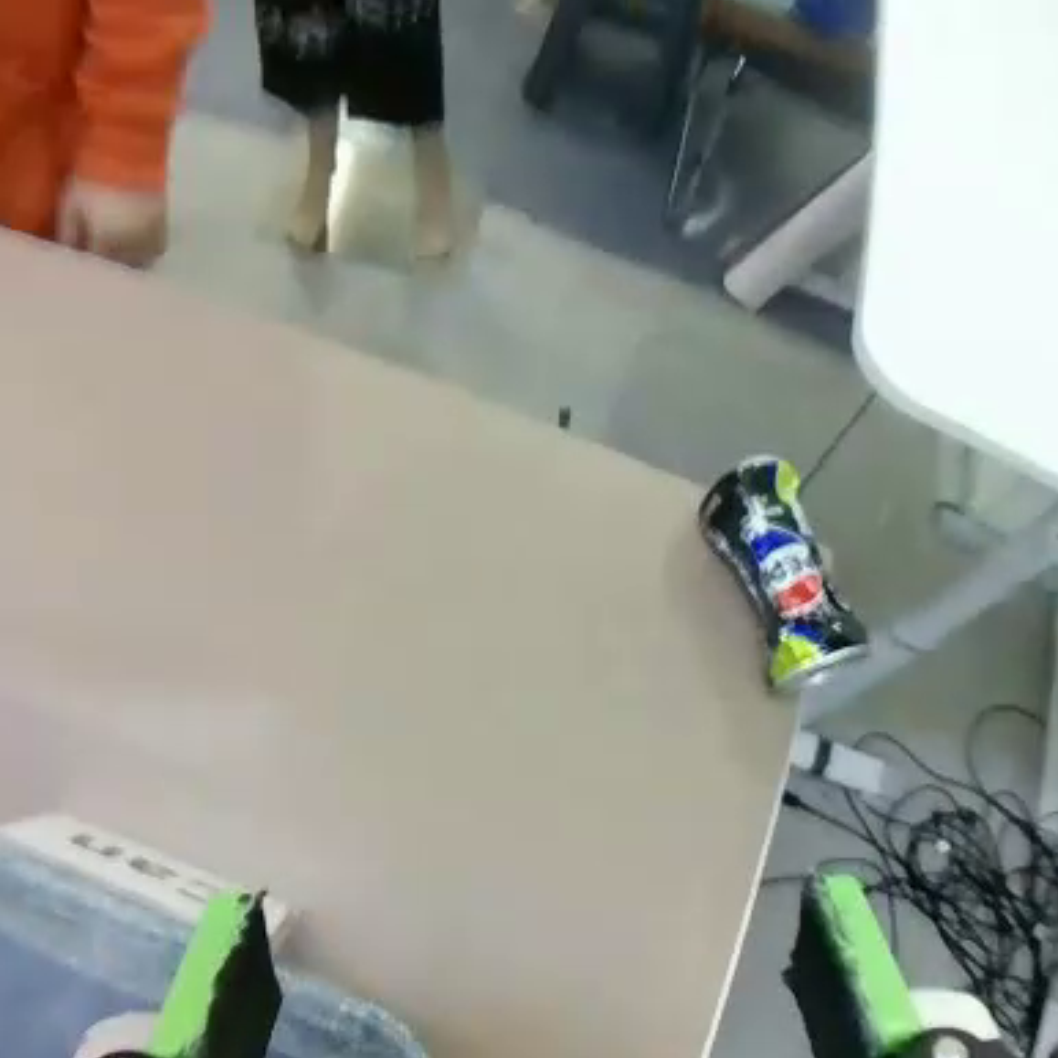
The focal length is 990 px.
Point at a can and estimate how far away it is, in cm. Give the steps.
Pixel: (755, 527)
Opposite edges: (735, 470), (824, 670)
Size in pixels = sqrt((824 - 735)^2 + (670 - 470)^2) = 219 px
Actual size ≈ 10.9 cm
Distance = focal length * actual size / size in pixels = 990 * 10.9 / 219 = 49.3 cm
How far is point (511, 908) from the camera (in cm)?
42.0
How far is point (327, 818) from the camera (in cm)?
41.9
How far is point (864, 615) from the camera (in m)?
1.611
